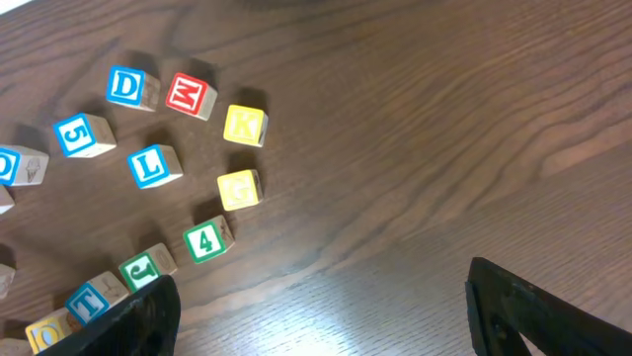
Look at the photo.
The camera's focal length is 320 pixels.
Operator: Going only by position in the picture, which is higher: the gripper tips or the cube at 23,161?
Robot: the cube at 23,161
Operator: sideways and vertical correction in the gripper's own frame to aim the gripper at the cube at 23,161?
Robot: 255 mm left; 33 mm down
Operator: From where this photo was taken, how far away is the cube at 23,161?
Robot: 278 mm
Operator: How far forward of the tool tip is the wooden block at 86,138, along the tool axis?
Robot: 190 mm
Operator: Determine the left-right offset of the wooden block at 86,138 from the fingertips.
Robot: 197 mm left
